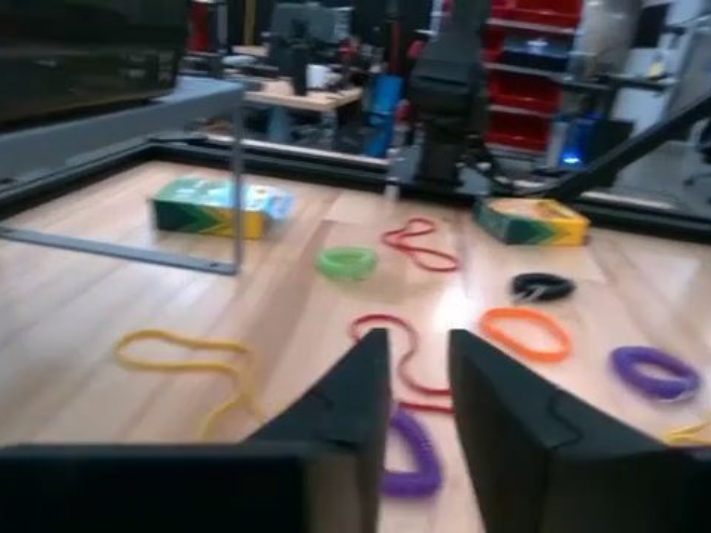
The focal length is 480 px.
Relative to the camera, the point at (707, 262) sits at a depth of 50.0 cm.
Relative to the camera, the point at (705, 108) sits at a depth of 50.1 cm.
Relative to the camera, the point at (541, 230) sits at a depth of 48.7 cm.
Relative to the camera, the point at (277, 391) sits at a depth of 25.6 cm.
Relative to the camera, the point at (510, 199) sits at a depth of 53.9 cm.
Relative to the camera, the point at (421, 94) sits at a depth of 52.8 cm.
